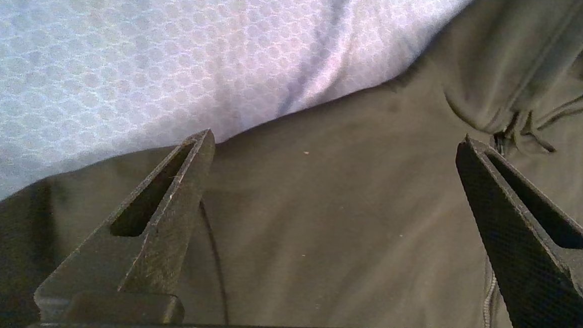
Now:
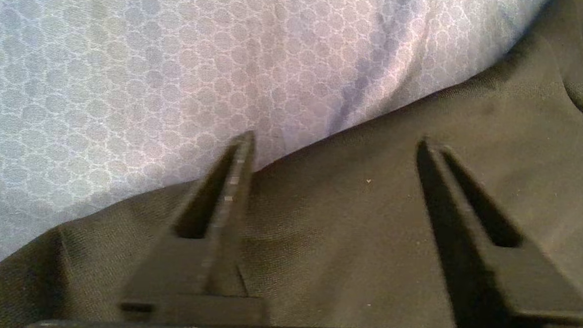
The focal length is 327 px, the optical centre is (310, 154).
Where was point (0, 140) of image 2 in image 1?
[3, 99]
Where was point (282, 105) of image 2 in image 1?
[241, 92]
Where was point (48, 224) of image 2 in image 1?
[35, 176]
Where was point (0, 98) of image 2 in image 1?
[6, 63]
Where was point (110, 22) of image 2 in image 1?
[107, 12]
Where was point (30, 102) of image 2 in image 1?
[32, 69]
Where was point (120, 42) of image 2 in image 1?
[114, 29]
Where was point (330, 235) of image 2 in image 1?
[275, 193]
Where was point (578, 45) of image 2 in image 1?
[453, 67]
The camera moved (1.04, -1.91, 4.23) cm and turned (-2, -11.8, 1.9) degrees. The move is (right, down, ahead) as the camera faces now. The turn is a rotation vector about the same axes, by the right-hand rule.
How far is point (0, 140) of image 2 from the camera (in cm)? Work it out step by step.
Same point in image 1: (3, 99)
Lens distortion: small
Without the rotation = (3, 99) rotated by (2, 11.8, -1.9) degrees = (108, 104)
Parallax in x = 108 - 0 = 108 px
Pixels from centre = 108 - 310 = -202 px
Depth = (focal length · move right - pixels from centre · move ahead) / parallax = (327 · 1.04 - (-202) · 4.23) / 108 = (340.08 - (-854.46)) / 108 = 1194.54 / 108 = 11.1 cm
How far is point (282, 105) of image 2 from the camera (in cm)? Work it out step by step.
Same point in image 1: (241, 92)
Lens distortion: small
Without the rotation = (241, 92) rotated by (2, 11.8, -1.9) degrees = (307, 83)
Parallax in x = 307 - 282 = 25 px
Pixels from centre = 307 - 310 = -3 px
Depth = (focal length · move right - pixels from centre · move ahead) / parallax = (327 · 1.04 - (-3) · 4.23) / 25 = (340.08 - (-12.69)) / 25 = 352.77 / 25 = 14.1 cm
